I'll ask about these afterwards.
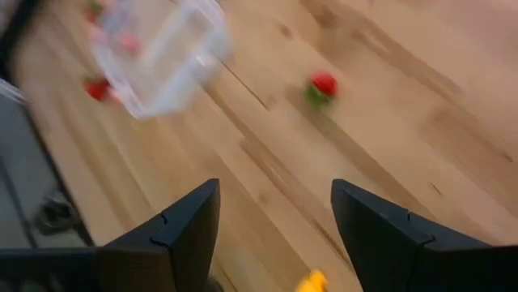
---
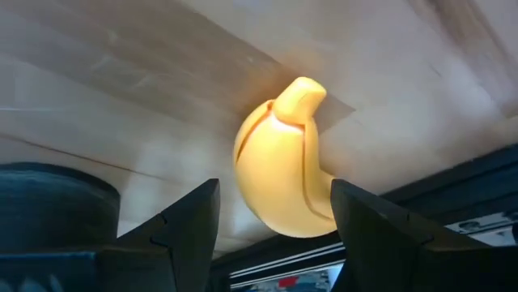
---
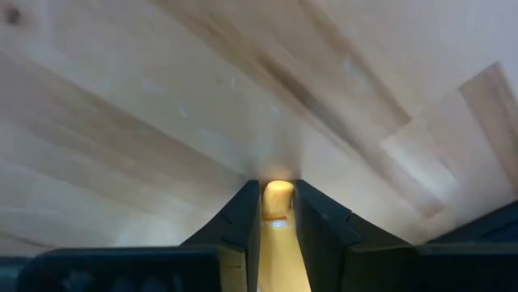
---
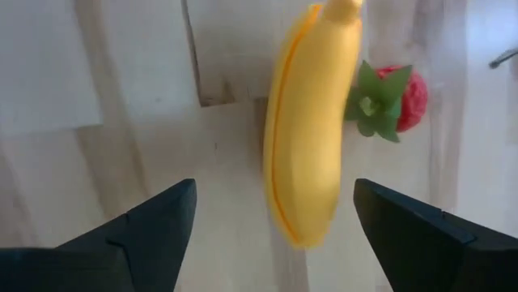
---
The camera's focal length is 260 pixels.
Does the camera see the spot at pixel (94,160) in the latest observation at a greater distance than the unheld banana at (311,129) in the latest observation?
Yes
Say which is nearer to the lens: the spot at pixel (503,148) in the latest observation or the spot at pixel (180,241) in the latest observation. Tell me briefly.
It looks like the spot at pixel (180,241) in the latest observation is nearer.
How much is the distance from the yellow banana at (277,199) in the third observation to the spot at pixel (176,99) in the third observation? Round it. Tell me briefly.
Approximately 0.06 metres.
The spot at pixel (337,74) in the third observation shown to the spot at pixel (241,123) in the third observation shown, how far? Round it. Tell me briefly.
Looks like 0.04 metres.
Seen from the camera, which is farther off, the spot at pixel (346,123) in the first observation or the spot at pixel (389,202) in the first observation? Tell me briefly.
The spot at pixel (346,123) in the first observation, by depth.
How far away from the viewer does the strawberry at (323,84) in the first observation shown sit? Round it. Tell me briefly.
I'd say 0.28 metres.
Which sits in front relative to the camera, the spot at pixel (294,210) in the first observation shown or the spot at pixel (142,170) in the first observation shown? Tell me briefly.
Looks like the spot at pixel (294,210) in the first observation shown.
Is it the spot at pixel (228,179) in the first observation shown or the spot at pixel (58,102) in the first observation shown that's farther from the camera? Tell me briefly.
That would be the spot at pixel (58,102) in the first observation shown.
